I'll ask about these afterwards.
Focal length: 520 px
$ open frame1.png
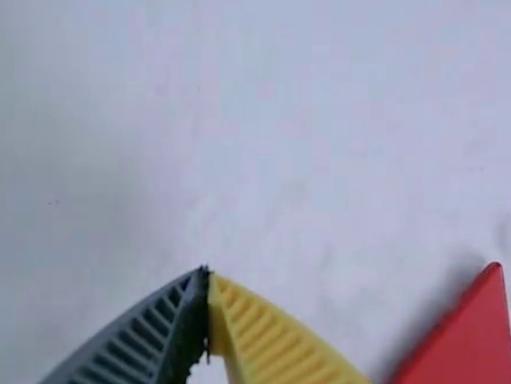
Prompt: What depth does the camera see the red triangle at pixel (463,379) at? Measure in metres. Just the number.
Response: 0.163

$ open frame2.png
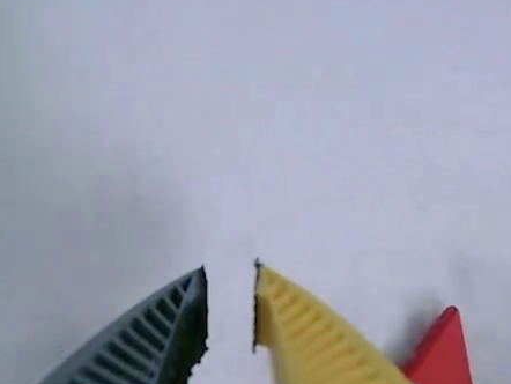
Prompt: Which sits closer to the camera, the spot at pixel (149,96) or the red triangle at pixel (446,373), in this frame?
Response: red triangle at pixel (446,373)

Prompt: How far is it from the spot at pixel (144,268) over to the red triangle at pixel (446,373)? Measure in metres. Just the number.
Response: 0.098

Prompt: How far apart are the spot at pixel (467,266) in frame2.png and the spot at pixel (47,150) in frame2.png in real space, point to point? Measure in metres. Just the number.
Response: 0.147

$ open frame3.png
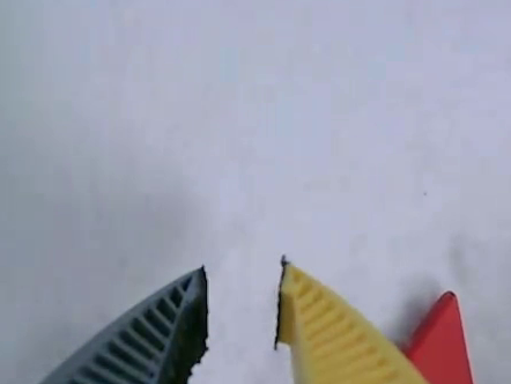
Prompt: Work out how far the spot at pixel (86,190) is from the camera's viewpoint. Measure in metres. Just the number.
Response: 0.171

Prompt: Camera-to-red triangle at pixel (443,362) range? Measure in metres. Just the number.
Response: 0.155

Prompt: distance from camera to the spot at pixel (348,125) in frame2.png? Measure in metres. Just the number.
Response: 0.186

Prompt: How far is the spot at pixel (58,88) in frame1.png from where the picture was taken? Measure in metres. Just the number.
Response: 0.183

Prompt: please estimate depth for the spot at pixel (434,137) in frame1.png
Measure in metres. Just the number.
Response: 0.186

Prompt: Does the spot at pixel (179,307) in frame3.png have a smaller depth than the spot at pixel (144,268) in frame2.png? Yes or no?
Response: Yes

